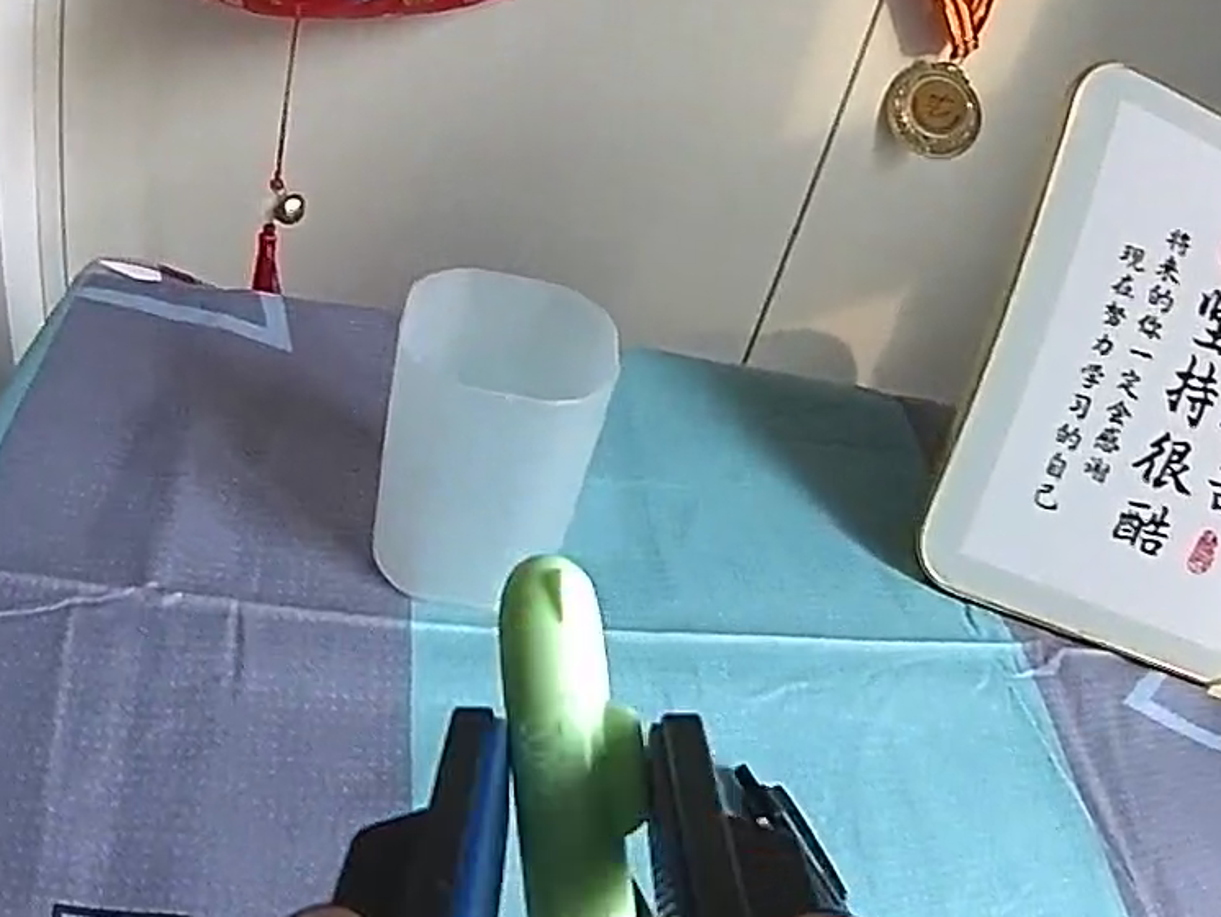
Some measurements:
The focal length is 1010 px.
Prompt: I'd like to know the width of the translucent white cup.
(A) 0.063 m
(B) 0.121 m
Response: A

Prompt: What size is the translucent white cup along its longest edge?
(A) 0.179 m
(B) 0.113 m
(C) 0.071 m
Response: B

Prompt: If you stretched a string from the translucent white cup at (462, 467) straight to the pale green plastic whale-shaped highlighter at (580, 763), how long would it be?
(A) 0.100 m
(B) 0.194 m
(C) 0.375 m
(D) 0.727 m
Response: B

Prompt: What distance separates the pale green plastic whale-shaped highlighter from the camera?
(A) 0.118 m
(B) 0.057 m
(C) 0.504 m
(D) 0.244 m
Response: A

